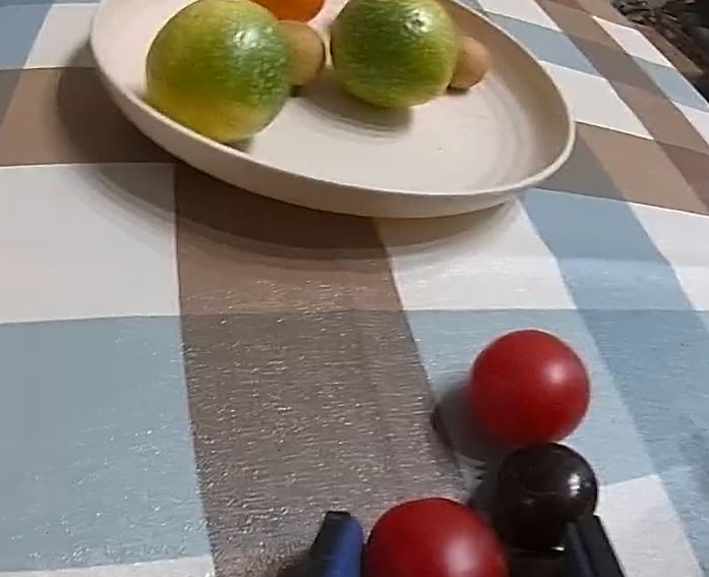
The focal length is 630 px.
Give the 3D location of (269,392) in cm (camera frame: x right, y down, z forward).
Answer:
(-2.2, 2.5, 15.4)

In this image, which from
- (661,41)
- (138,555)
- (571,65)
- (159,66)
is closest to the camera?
(138,555)

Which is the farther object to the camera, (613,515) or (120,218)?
(120,218)

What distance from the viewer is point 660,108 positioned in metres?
0.373

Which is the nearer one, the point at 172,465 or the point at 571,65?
the point at 172,465

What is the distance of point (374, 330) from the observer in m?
0.177

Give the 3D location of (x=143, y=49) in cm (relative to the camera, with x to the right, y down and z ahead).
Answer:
(-8.7, -9.7, 23.1)

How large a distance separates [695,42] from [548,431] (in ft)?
5.590

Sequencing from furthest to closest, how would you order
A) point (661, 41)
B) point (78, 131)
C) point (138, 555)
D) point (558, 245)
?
point (661, 41), point (558, 245), point (78, 131), point (138, 555)

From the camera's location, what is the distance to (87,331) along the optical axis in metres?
0.152

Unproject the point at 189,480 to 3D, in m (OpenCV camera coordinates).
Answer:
(-0.038, 0.042, 0.133)

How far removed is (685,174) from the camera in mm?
314

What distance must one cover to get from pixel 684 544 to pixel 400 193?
132 millimetres

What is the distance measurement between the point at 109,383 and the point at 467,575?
0.094 m

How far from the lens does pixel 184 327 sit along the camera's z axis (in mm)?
161

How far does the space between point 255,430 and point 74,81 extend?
163 millimetres

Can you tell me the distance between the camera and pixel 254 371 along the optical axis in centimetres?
15.7

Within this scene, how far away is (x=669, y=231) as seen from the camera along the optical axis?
26.6 centimetres

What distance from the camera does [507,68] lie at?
11.30 inches

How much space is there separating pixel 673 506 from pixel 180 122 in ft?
0.624

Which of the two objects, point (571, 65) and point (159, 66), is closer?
point (159, 66)

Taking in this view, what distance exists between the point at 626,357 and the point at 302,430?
11.7cm

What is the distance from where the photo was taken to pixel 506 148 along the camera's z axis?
10.02 inches
